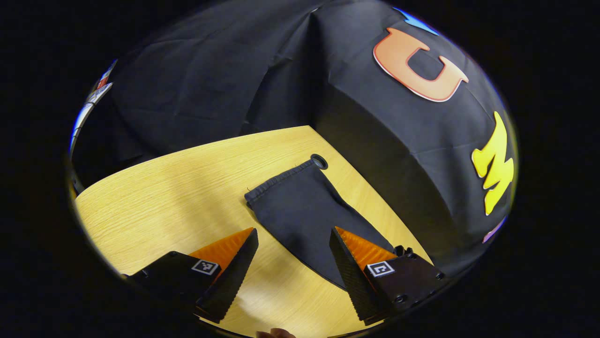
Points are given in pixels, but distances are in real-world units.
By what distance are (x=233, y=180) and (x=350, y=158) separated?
15.09 inches

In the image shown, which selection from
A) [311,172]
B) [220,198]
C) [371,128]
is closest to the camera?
[220,198]

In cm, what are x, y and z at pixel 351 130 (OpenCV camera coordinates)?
(16.8, -14.7, 42.6)

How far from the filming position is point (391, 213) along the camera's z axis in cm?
40.9

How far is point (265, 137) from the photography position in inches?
13.07

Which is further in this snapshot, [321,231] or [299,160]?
[299,160]

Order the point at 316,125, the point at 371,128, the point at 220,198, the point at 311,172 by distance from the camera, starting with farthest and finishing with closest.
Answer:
the point at 316,125 > the point at 371,128 > the point at 311,172 > the point at 220,198

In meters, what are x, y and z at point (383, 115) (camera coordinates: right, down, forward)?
(0.239, -0.180, 0.344)

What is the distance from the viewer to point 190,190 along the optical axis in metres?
0.16

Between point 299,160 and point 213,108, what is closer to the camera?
point 299,160

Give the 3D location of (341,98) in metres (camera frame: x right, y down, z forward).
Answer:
(0.133, -0.254, 0.392)

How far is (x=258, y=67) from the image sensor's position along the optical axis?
1.251ft

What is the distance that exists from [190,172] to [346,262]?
220mm

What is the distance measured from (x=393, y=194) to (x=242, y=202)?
0.45 m

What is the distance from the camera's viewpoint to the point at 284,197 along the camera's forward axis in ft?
0.73

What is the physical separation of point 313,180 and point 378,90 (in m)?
0.34

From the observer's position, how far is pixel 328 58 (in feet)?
1.11

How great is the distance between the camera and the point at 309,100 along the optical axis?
0.46m

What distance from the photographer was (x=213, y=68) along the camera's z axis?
0.31m

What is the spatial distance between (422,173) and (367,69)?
14.96 inches

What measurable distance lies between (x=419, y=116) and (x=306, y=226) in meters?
0.41

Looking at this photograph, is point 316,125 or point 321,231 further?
point 316,125

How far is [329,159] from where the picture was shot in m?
0.42
